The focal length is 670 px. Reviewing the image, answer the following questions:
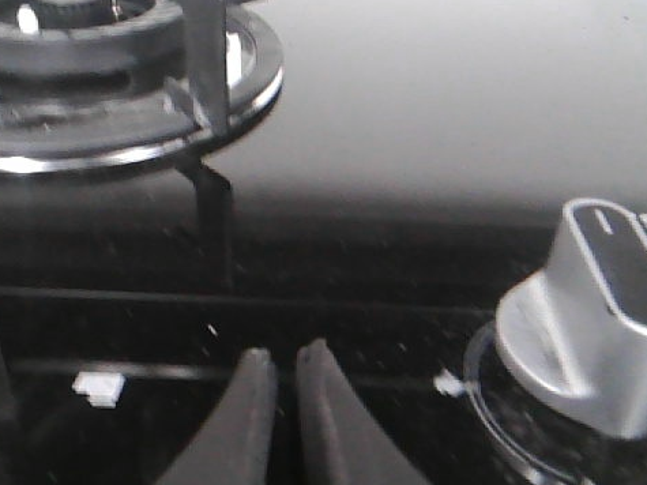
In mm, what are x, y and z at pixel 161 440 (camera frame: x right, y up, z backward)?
(-37, -45, -154)

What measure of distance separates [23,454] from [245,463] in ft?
0.30

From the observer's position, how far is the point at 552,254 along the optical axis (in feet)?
0.54

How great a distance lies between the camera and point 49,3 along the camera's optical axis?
11.30 inches

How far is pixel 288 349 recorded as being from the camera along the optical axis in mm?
177

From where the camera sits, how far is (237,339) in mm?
179

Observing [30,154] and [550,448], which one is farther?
[30,154]

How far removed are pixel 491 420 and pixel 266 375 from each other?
79 millimetres

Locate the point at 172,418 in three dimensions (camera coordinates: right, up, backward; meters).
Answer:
(-0.036, -0.041, -0.159)

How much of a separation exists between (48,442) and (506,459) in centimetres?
10.2

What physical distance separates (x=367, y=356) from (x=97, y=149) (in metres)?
0.13

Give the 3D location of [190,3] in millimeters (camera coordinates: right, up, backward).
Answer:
(-46, 82, -226)

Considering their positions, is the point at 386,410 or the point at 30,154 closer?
the point at 386,410

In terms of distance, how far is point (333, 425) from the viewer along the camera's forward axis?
8.9 cm

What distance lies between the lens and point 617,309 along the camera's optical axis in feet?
0.45

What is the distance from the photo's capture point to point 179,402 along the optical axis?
162 mm

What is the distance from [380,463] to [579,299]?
0.08m

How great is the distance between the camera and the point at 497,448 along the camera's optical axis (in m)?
0.16

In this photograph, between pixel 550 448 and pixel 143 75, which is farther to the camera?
pixel 143 75

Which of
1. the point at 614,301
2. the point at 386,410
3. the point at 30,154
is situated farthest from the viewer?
the point at 30,154

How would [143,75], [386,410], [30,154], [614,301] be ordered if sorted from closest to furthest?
[614,301], [386,410], [30,154], [143,75]

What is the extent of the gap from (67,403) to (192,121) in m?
0.12

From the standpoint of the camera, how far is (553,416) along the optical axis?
0.16 meters
